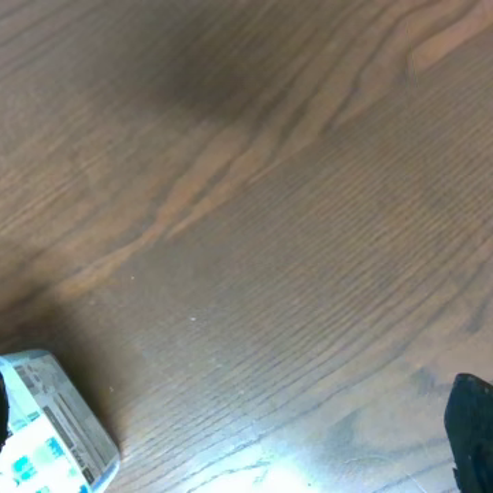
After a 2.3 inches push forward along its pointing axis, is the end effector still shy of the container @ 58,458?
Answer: yes
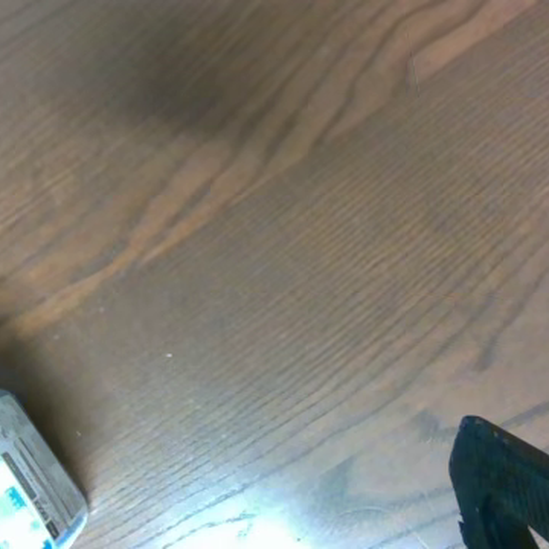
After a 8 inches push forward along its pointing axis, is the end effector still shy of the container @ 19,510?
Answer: no
